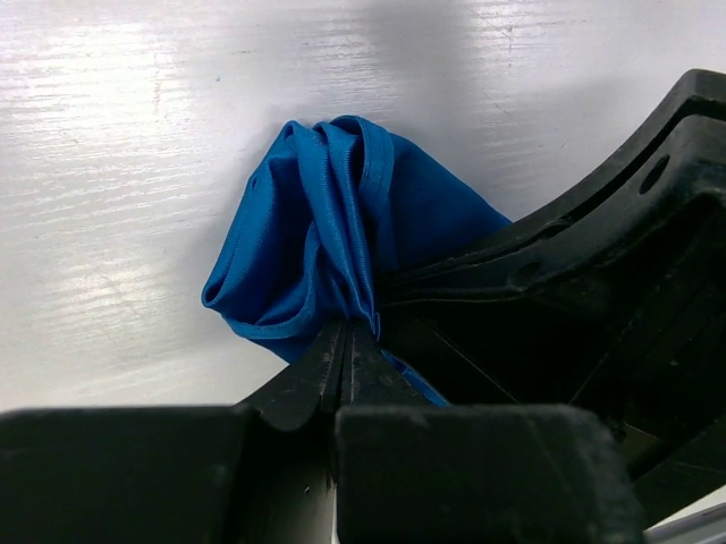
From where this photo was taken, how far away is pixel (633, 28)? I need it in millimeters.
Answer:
The depth is 162 mm.
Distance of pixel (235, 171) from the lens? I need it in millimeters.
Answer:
About 145 mm.
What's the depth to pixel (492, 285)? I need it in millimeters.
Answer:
111 mm, roughly.
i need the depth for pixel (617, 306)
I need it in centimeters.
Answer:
It's roughly 8.8 cm from the lens.
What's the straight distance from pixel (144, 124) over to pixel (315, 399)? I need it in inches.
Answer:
Roughly 4.1 in in a straight line.
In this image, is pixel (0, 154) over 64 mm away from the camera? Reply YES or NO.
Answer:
YES
